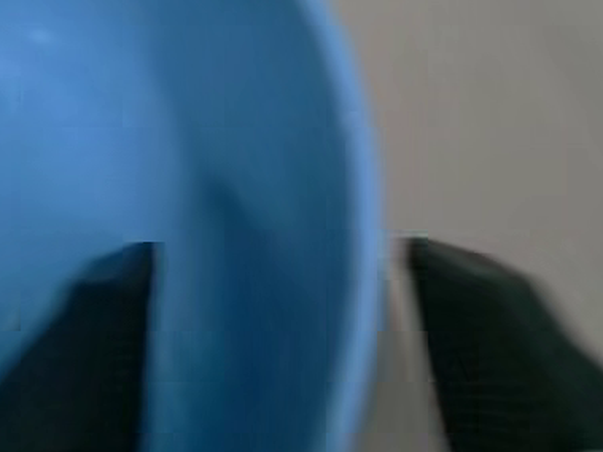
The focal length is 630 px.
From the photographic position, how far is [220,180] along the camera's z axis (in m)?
0.10

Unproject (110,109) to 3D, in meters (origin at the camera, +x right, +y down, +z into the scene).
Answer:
(-0.036, -0.022, 0.115)

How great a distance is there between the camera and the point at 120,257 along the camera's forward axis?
0.08 m

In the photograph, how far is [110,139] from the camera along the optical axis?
115 mm

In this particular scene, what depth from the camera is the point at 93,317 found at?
0.07m

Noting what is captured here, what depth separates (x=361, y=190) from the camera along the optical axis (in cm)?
8.0

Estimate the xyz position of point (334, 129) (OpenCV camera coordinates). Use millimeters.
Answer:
(4, -12, 77)

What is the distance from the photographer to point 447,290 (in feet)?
0.28

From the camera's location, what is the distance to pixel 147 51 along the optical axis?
0.11 m

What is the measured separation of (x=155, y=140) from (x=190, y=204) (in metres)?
0.01

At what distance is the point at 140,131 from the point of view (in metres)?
0.11

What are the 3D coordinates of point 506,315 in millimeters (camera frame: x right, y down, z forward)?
(24, 11, 78)

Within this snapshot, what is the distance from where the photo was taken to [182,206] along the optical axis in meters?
0.11
